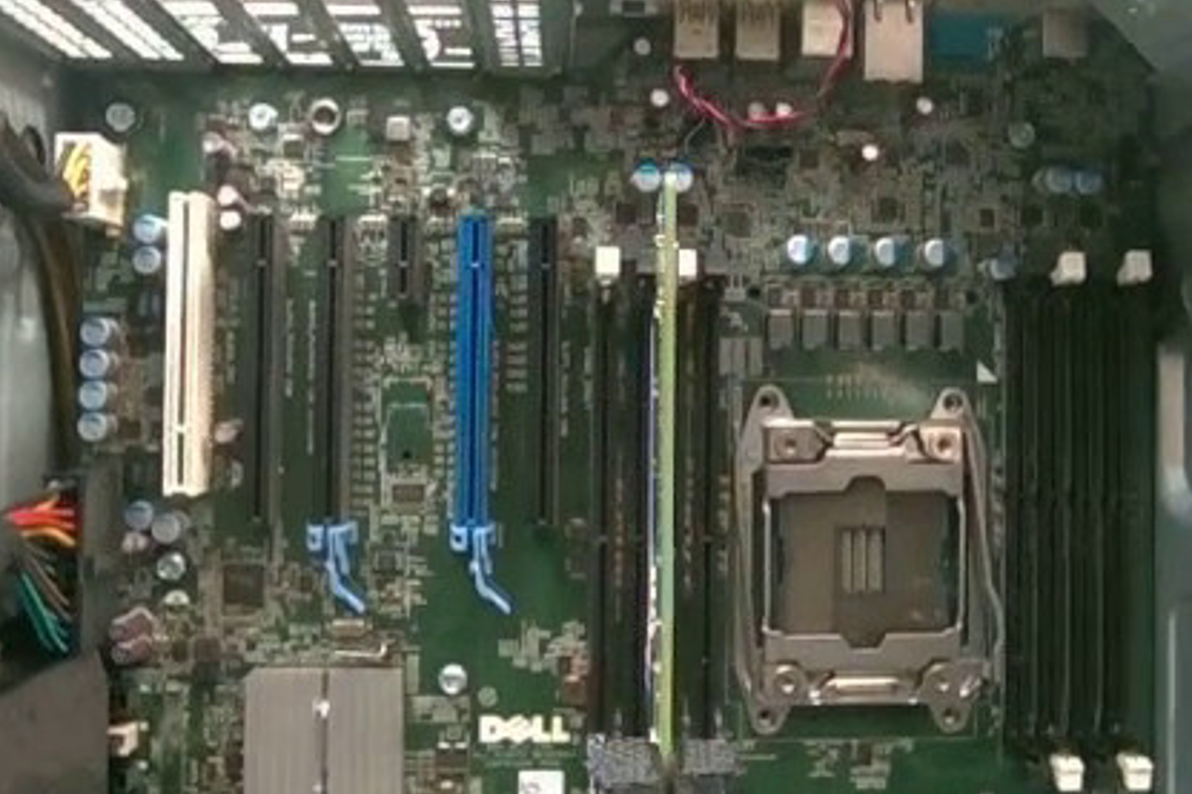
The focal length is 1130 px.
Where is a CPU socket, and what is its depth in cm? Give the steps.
Pixel: (869, 597)
Edge pixels: (865, 422), (865, 703)
Size in pixels = 703 - 422 = 281 px
Actual size ≈ 8.3 cm
Depth = focal length * actual size / size in pixels = 1130 * 8.3 / 281 = 33.4 cm
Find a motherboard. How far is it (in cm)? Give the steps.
Pixel: (542, 419)
Edge pixels: (127, 512), (1146, 471)
Size in pixels = sqrt((1146 - 127)^2 + (512 - 471)^2) = 1020 px
Actual size ≈ 30.4 cm
Depth = focal length * actual size / size in pixels = 1130 * 30.4 / 1020 = 33.7 cm
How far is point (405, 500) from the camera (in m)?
0.33
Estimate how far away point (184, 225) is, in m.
0.32
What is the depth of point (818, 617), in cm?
33.5
